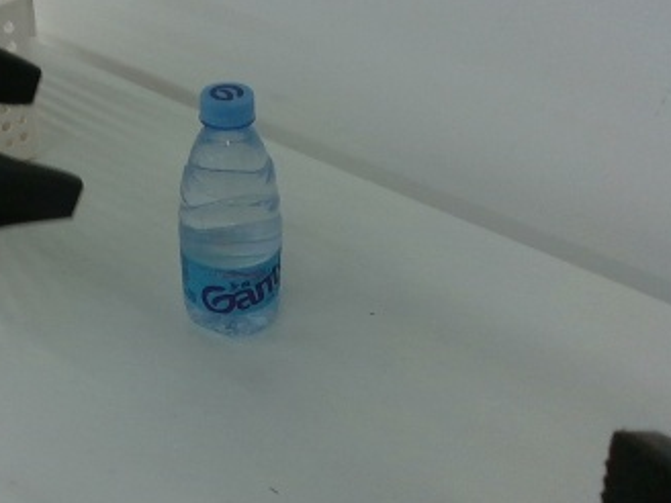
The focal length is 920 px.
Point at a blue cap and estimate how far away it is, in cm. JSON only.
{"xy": [226, 97], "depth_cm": 52.6}
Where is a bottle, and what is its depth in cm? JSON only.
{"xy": [230, 217], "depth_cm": 55.5}
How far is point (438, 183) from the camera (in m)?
0.77
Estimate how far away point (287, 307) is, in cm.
62.7
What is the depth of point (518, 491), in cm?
49.8
